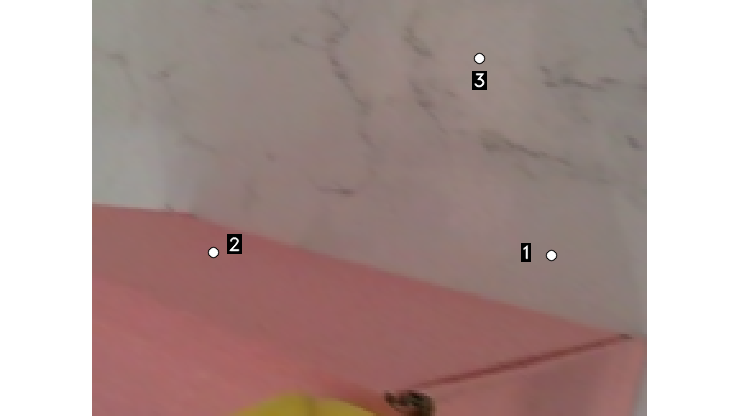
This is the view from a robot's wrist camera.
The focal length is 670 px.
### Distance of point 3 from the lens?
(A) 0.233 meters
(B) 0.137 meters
A

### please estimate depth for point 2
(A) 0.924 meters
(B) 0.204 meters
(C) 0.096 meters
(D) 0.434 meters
B

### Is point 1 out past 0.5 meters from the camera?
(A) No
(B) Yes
A

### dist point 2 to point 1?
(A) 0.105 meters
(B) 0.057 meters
A

